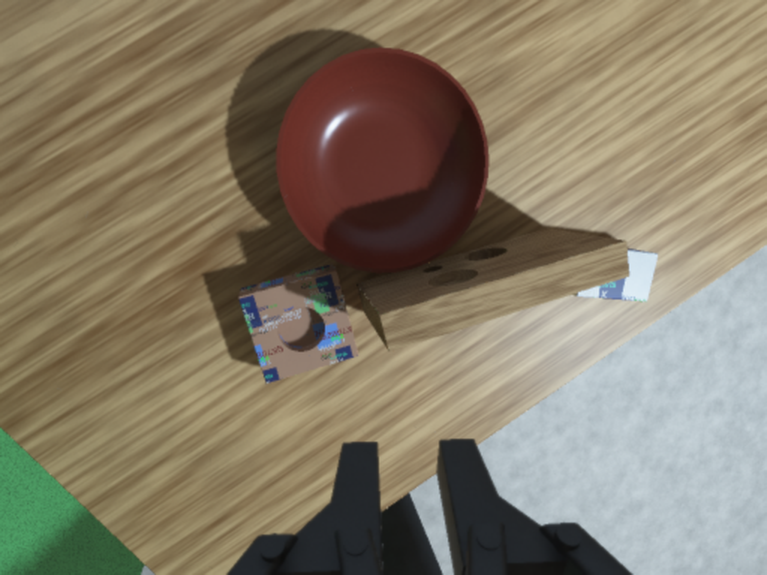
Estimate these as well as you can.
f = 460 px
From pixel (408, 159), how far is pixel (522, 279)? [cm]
13.4
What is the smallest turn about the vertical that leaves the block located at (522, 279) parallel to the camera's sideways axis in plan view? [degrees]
14
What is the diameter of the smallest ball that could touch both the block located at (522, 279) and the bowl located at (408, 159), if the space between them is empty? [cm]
0.8
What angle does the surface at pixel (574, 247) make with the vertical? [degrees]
1
